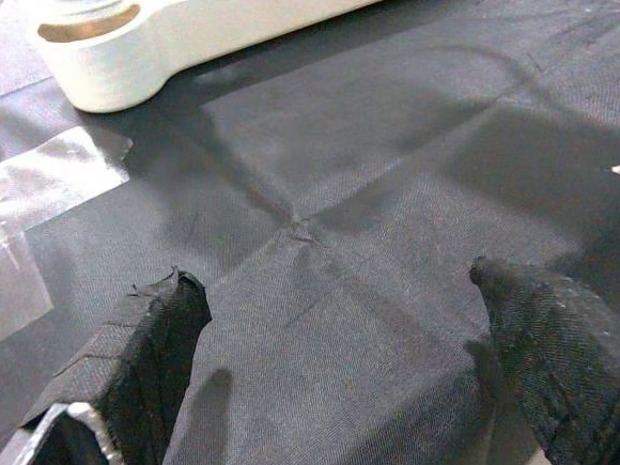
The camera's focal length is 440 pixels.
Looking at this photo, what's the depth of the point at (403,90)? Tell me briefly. Approximately 10.1in.
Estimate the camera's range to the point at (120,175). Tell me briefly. Somewhere near 9.0in.
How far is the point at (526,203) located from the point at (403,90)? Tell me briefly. Best guess: 4.1in.
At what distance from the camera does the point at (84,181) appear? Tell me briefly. Estimated at 9.0in.
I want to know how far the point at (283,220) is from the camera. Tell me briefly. Approximately 7.8in.
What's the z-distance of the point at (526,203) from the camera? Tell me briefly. Roughly 7.6in from the viewpoint.
